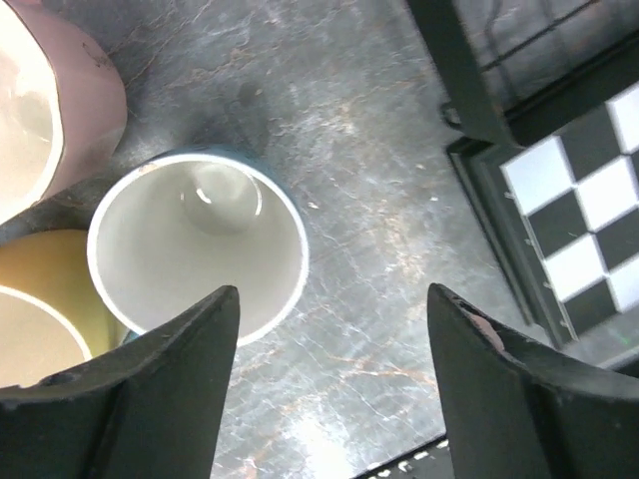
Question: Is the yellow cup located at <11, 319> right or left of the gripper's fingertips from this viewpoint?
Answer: left

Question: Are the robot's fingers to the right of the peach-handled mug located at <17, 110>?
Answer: yep

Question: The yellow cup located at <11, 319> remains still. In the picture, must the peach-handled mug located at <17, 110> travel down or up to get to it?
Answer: down

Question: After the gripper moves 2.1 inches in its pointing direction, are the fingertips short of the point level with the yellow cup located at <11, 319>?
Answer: nope

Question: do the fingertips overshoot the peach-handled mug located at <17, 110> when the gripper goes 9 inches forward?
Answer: yep

